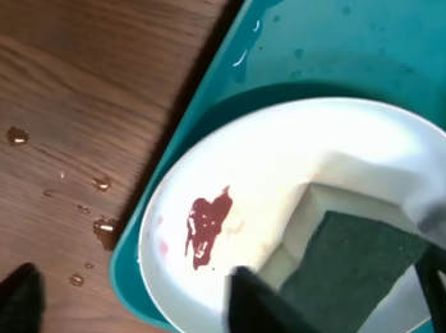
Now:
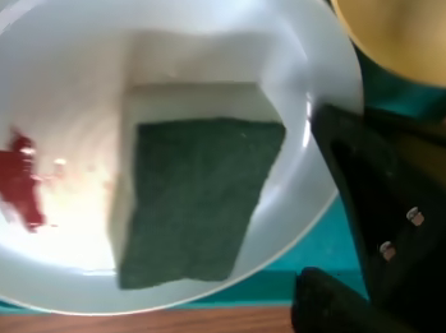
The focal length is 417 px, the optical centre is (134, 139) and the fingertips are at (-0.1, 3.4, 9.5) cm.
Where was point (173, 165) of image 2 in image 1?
[342, 245]
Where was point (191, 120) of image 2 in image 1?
[362, 217]
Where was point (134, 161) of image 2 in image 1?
[313, 234]
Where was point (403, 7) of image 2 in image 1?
out of view
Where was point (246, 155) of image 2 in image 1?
[392, 253]
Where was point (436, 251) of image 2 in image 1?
out of view
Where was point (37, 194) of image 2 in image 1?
[214, 240]
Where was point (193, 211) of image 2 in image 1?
[338, 283]
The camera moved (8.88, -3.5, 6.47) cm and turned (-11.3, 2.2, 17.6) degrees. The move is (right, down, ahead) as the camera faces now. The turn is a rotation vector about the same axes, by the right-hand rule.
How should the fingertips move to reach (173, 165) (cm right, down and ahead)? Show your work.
In image 1: (342, 245)
Lens distortion: small
Corrected for the turn = (342, 245) rotated by (11.3, -2.2, -17.6) degrees = (329, 98)
Parallax in x = 329 - 173 = 156 px
Pixels from centre = 329 - 134 = 195 px
Depth = (focal length * move right - pixels from centre * move ahead) / parallax = (417 * 8.88 - 195 * 6.47) / 156 = (3702.96 - 1261.65) / 156 = 2441.31 / 156 = 15.6 cm
Right of the camera = (x - centre x) * depth / focal length = (173 - 134) * 15.6 / 417 = 1.5 cm
Down from the camera = (y - centre y) * depth / focal length = (165 - 139) * 15.6 / 417 = 1.0 cm
Offset = (right, down, depth) - fingertips = (1.5, 1.0, 15.6) - (-0.1, 3.4, 9.5) = (1.6, -2.4, 6.1) cm
Is that point where the fingertips would close? no
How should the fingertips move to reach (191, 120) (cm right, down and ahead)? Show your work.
In image 1: (362, 217)
Lens distortion: small
Corrected for the turn = (362, 217) rotated by (11.3, -2.2, -17.6) degrees = (342, 66)
Parallax in x = 342 - 191 = 151 px
Pixels from centre = 342 - 134 = 208 px
Depth = (focal length * move right - pixels from centre * move ahead) / parallax = (417 * 8.88 - 208 * 6.47) / 151 = (3702.96 - 1345.76) / 151 = 2357.2 / 151 = 15.6 cm
Right of the camera = (x - centre x) * depth / focal length = (191 - 134) * 15.6 / 417 = 2.1 cm
Down from the camera = (y - centre y) * depth / focal length = (120 - 139) * 15.6 / 417 = -0.7 cm
Offset = (right, down, depth) - fingertips = (2.1, -0.7, 15.6) - (-0.1, 3.4, 9.5) = (2.2, -4.1, 6.1) cm
Is that point where the fingertips would close? no
